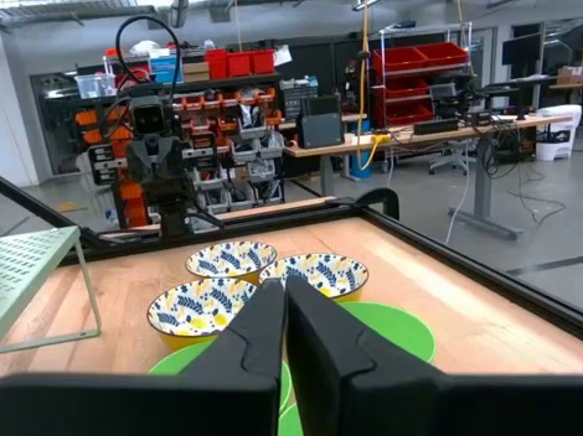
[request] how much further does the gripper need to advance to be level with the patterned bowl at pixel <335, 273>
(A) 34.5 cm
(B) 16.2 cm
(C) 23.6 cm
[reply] A
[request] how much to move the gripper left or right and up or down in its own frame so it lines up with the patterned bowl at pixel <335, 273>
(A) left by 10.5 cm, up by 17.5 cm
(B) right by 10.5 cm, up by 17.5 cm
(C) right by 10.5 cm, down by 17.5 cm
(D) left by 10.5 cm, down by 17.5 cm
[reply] C
